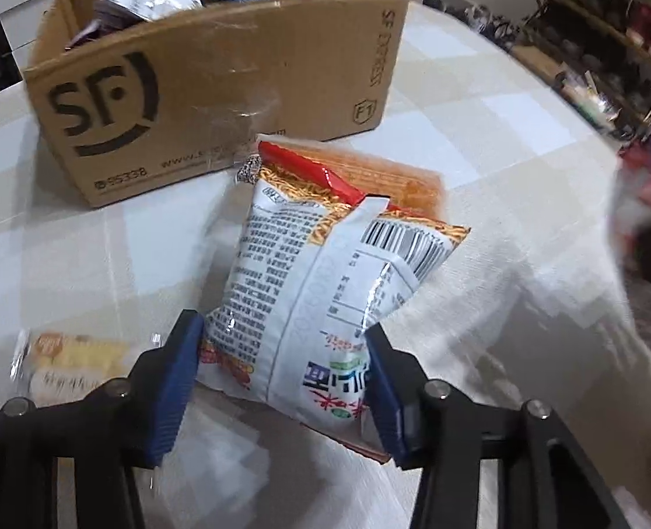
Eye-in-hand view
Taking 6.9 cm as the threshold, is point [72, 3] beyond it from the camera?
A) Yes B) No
A) Yes
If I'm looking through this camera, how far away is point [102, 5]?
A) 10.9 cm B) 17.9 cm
A) 10.9 cm
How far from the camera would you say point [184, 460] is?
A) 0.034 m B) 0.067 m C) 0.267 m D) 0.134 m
D) 0.134 m
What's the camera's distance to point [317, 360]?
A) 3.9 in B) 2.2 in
A) 3.9 in
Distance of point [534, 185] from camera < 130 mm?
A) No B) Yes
A) No
